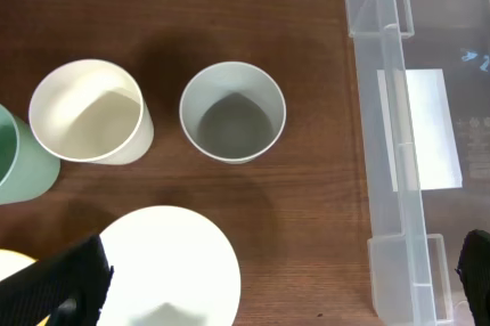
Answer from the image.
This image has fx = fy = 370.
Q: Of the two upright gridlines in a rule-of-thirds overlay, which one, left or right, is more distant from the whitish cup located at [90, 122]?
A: Right
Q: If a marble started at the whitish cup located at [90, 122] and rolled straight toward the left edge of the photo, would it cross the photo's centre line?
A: No
